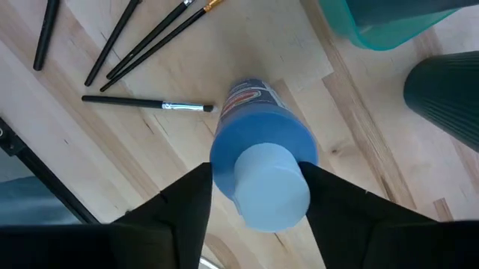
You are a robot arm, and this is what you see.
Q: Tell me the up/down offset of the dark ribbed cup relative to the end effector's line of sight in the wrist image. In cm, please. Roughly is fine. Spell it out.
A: two centimetres up
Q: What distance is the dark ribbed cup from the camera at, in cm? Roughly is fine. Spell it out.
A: seventeen centimetres
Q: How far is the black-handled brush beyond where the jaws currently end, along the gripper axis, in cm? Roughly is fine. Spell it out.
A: fourteen centimetres
